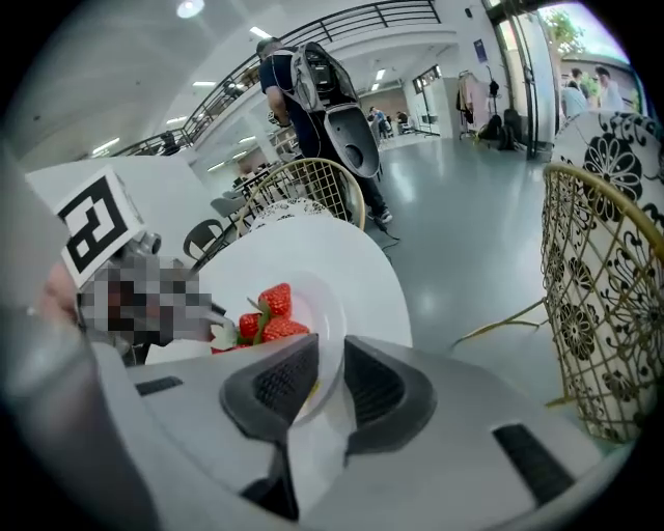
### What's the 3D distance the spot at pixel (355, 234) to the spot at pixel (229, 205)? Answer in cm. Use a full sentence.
The Euclidean distance from the spot at pixel (355, 234) to the spot at pixel (229, 205) measures 201.6 cm.

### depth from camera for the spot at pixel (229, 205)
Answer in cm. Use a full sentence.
Looking through the camera, the spot at pixel (229, 205) is about 164.5 cm away.

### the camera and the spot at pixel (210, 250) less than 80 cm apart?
no

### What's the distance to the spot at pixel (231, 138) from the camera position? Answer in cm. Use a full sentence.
From where the picture was taken, the spot at pixel (231, 138) is about 335.2 cm away.

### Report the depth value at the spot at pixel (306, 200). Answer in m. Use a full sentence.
Along the camera's viewing axis, the spot at pixel (306, 200) is 0.595 m out.

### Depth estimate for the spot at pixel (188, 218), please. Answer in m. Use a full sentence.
The estimated depth of the spot at pixel (188, 218) from the camera is 2.216 m.

